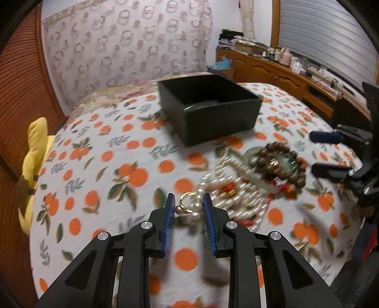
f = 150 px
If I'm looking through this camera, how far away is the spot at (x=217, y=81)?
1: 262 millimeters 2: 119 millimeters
1
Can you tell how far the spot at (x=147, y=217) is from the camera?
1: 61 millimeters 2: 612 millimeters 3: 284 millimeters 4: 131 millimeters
4
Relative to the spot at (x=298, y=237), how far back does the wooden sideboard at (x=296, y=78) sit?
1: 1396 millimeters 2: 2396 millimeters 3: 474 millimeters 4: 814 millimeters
4
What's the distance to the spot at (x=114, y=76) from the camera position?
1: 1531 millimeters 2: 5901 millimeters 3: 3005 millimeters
1
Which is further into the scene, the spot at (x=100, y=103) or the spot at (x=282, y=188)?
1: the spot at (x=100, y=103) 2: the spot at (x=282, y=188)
1
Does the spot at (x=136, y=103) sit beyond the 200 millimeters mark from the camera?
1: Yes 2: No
1
